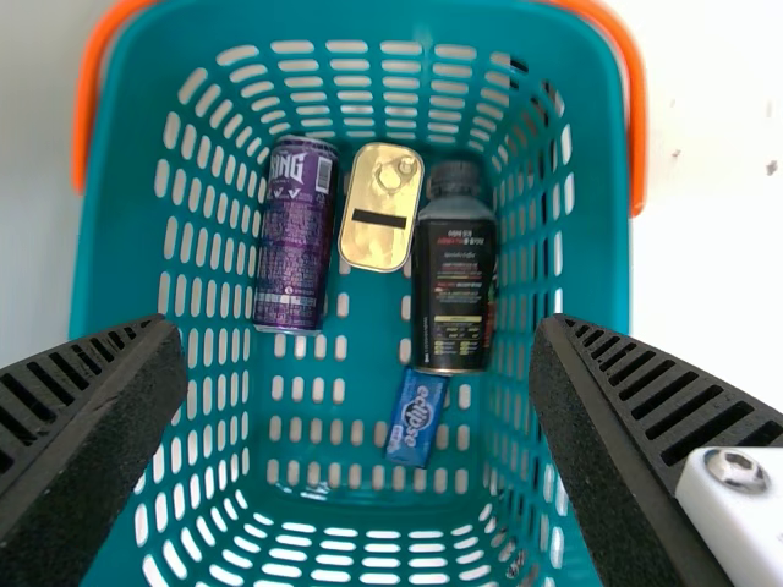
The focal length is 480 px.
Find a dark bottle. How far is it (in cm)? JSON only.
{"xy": [453, 275], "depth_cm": 35.6}
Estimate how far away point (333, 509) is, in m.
0.41
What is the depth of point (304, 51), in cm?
30.4
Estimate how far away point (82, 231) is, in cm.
22.2
